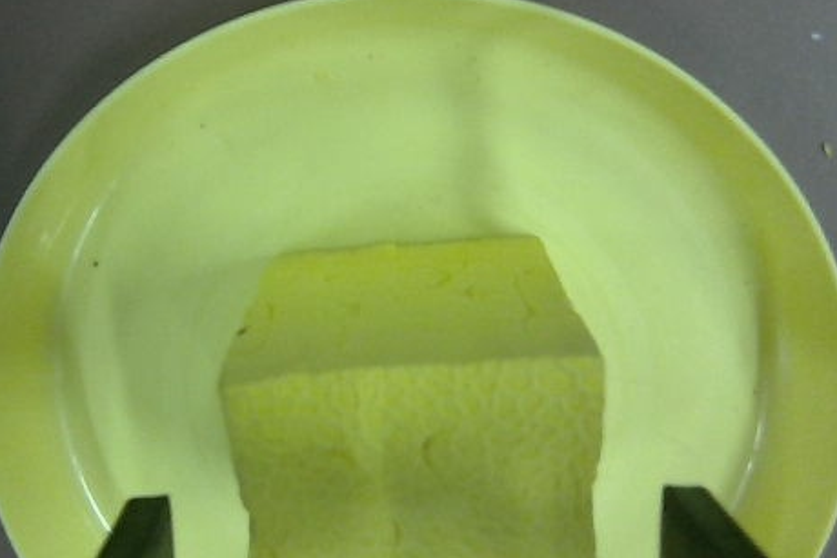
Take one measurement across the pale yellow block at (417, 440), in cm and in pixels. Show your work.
Real size ≈ 6.2 cm
Edge pixels: (230, 440), (601, 440)
Apparent size = 601 − 230 = 371 px
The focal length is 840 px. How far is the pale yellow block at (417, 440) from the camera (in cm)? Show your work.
Distance from the camera = focal length × real size ÷ apparent size = 840 × 6.2 ÷ 371 = 14.0 cm
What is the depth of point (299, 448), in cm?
14.3
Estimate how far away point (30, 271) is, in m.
0.191
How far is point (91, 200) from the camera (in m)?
0.191
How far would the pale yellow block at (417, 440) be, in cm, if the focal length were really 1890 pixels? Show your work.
Distance from the camera = focal length × real size ÷ apparent size = 1890 × 6.2 ÷ 371 = 31.6 cm
